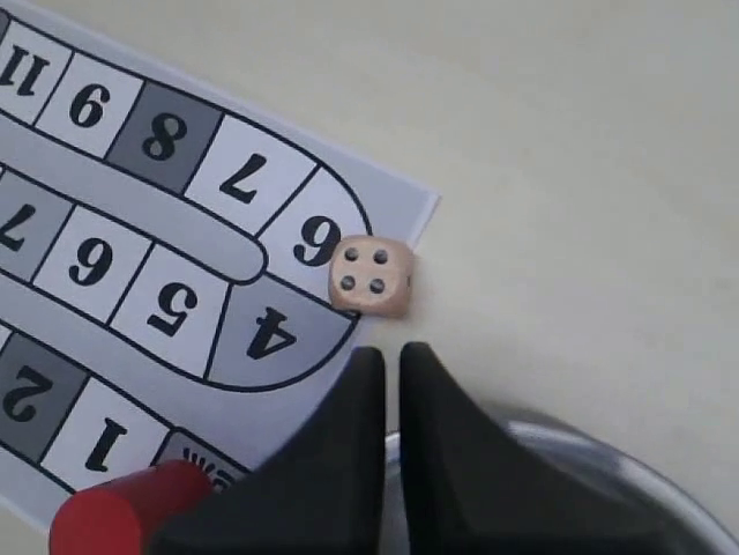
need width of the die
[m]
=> Around 0.031 meters
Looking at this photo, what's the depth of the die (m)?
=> Around 0.214 meters
